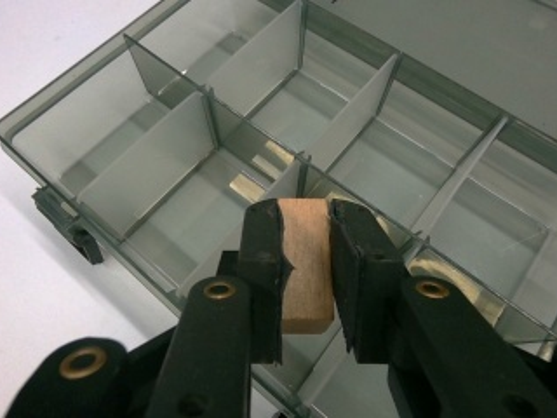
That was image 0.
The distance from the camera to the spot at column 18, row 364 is 0.14 m.
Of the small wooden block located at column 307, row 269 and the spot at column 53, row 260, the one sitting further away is the spot at column 53, row 260.
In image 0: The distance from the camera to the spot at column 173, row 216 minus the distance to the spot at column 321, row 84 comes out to -0.03 m.
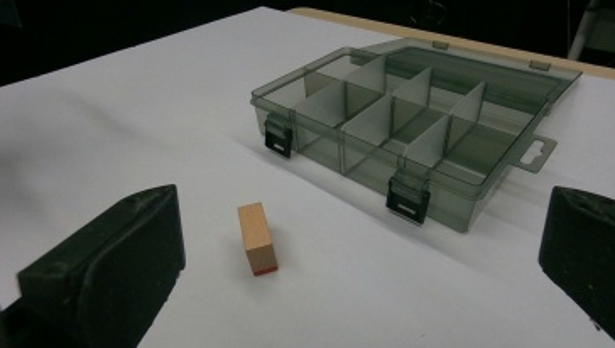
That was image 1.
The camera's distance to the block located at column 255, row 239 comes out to 0.20 m.
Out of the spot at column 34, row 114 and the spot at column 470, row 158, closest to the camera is the spot at column 470, row 158.
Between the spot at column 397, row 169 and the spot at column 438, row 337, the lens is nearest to the spot at column 438, row 337.
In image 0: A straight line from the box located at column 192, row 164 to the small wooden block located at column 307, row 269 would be 0.10 m long.
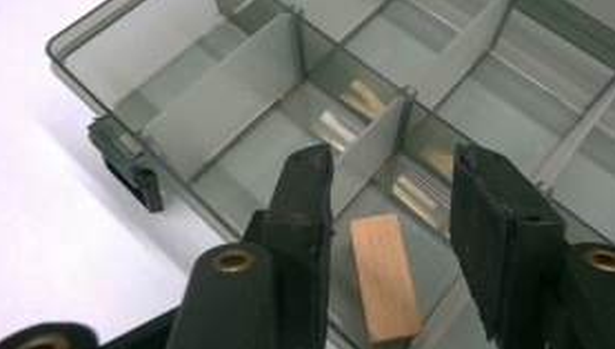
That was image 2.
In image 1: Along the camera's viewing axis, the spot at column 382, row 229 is 0.23 m out.
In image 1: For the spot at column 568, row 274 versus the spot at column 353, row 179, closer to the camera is the spot at column 568, row 274.
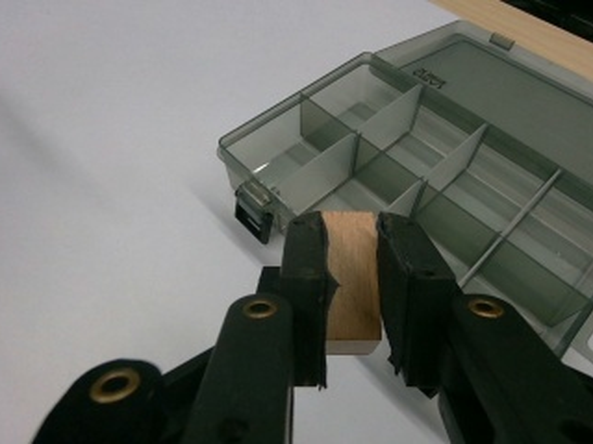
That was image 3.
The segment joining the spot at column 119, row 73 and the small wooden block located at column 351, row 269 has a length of 0.31 m.
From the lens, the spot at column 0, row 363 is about 0.20 m away.
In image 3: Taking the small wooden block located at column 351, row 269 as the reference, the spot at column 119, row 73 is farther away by 0.23 m.
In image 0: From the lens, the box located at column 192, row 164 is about 0.17 m away.
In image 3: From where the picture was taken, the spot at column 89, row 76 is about 0.33 m away.
